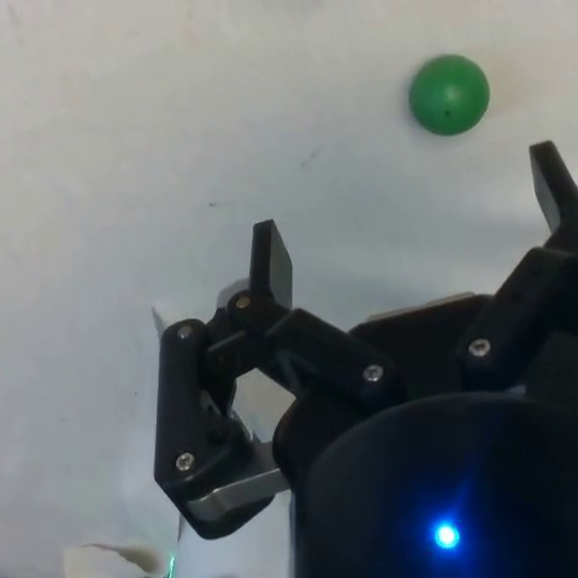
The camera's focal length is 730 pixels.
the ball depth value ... 15.7 inches.
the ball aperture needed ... 1.7 inches.
